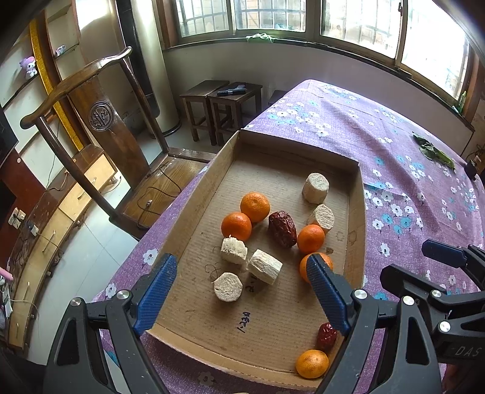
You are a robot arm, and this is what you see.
Width across the wrinkled red date at (282, 227), please.
roughly 2.8 cm

Before I go further, how long is the wrinkled red date at (282, 227)?
roughly 4.3 cm

The beige cut chunk at (315, 188) and the cardboard tray at (204, 327): which one is nearer to the camera?
the cardboard tray

